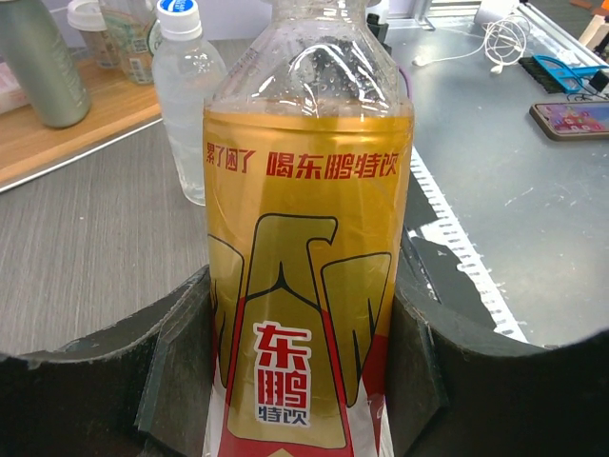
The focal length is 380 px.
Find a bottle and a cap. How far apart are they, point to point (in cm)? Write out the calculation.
Bottle: pixel (307, 121), depth ≈ 8.2 cm
Cap: pixel (178, 14), depth ≈ 27.2 cm
Gap in the image plane ≈ 16.4 cm
Depth gap = 27.2 − 8.2 = 19.0 cm
Straight-line distance = √(gap in the image plane² + depth gap²) = √(16.4² + 19.0²) = 25.1 cm
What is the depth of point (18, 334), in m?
0.327
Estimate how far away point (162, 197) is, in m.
0.430
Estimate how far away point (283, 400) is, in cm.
10.3
